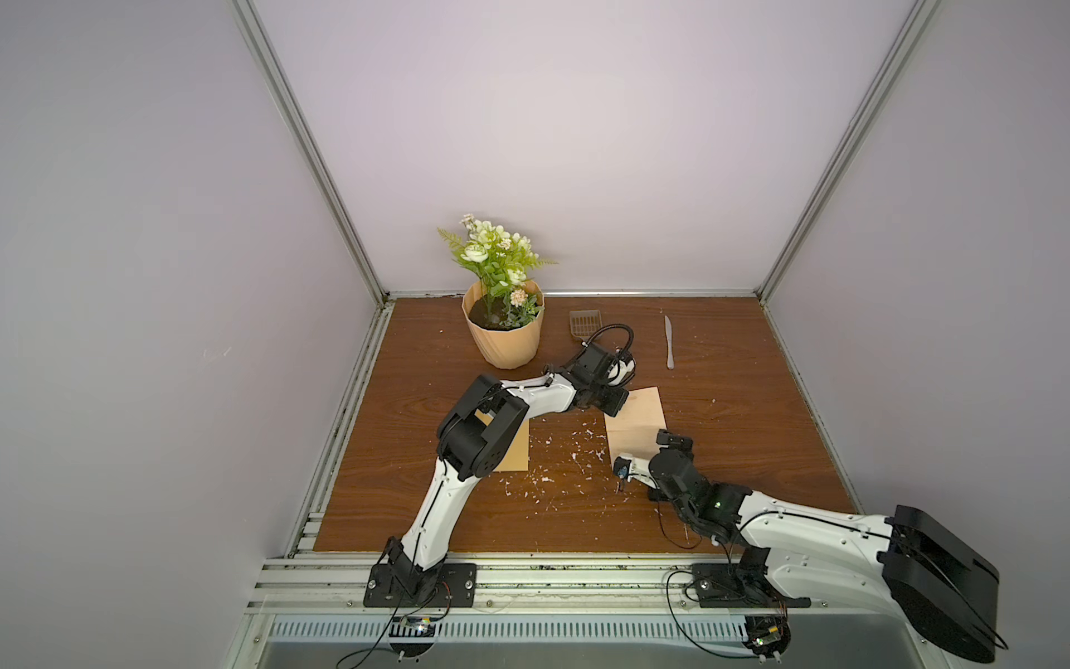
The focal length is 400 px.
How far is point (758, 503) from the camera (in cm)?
58.6
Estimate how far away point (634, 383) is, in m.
0.845
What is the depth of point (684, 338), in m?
1.124
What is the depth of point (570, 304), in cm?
123.1
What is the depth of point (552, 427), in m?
0.961
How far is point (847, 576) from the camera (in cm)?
52.9
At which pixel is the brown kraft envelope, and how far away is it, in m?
(518, 454), 0.910 m
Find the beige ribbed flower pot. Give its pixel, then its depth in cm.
(502, 347), 97.0 cm
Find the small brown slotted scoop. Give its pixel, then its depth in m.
(585, 324), 1.159 m
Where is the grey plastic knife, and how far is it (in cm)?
(670, 358), 108.1 cm
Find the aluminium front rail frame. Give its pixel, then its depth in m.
(507, 585), 0.766 m
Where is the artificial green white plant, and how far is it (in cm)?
(502, 265), 88.1 cm
